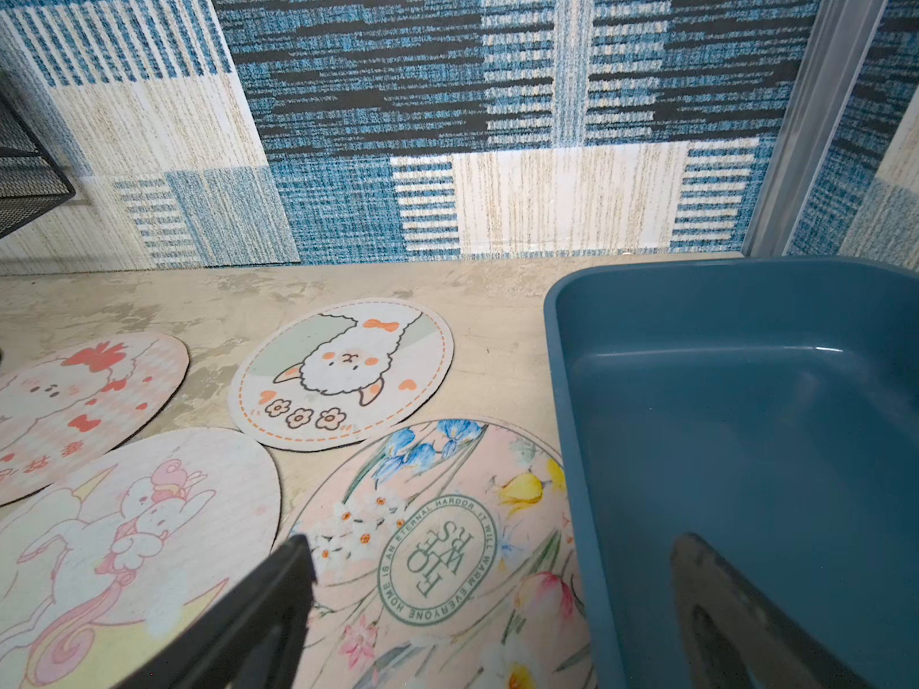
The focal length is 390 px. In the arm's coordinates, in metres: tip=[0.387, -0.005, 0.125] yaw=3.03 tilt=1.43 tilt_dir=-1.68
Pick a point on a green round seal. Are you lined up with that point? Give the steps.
Green round seal: pixel (443, 548)
Where the gripper would land if lowered straight down: below the image
Offset right in the image ≈ -0.034 m
Offset up in the image ≈ 0.064 m
Image right, in the arm's axes = (cos(yaw), sin(yaw)) = (cos(3.03), sin(3.03)) = (-0.994, 0.111)
Image up, in the arm's axes = (-sin(yaw), cos(yaw)) = (-0.111, -0.994)
Move = offset right × image right + offset up × image up = -0.034 × (-0.994, 0.111) + 0.064 × (-0.111, -0.994) = (0.027, -0.067) m
Goal = tip + move = (0.387, -0.005) + (0.027, -0.067) = (0.414, -0.072) m
Distance to move = √(0.027² + (-0.067)²) = 0.072 m
Lined up (within 0.02 m)? 0.072 ≥ 0.02, so no
